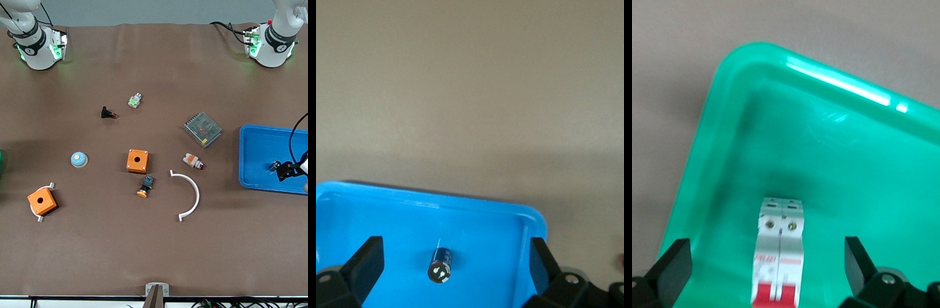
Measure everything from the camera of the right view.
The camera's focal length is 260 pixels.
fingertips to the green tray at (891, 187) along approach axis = 0.076 m
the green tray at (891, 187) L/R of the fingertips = right
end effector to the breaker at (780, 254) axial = 0.019 m
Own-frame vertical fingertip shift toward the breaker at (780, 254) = down
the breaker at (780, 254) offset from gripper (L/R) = right: 0.008 m
